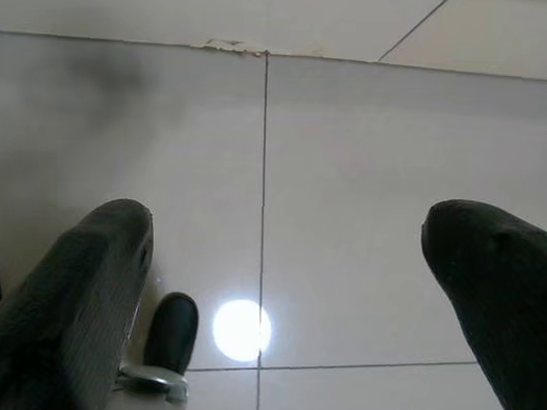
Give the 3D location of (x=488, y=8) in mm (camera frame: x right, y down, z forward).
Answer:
(264, -241, 510)

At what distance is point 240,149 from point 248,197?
8.1 centimetres

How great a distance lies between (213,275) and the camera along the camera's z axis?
0.67 meters

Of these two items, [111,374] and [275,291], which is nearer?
[111,374]

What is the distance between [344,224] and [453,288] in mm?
628

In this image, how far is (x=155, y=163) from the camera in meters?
0.66

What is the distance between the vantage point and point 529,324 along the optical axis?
0.07m

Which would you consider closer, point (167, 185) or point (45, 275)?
point (45, 275)

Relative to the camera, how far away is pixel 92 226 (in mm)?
78

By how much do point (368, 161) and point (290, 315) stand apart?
29.2cm

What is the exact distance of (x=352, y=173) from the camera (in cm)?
72.3

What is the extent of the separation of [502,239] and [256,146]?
631 mm

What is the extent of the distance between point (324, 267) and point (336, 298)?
56 millimetres

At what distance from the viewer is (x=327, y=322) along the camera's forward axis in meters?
0.70

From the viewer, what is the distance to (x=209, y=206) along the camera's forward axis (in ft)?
2.21

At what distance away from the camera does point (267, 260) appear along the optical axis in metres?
0.69

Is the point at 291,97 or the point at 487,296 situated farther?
the point at 291,97

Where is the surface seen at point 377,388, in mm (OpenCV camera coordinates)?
(172, 304, 712)

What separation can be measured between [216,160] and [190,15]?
23.2 centimetres

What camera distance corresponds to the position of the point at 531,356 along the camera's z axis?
7.1 cm

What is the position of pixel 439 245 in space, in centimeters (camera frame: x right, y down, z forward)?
(3.8, 0.9, 9.7)
